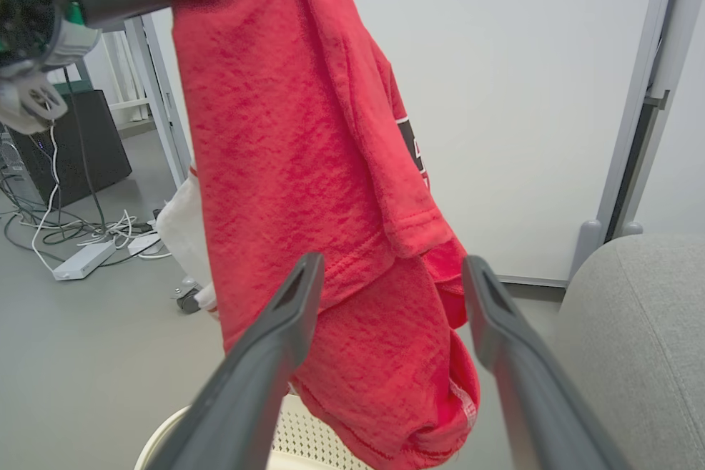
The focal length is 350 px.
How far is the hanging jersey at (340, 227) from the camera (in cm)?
14.8
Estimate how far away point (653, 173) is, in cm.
66.9
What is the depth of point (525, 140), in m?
0.691
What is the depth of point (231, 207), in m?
0.146
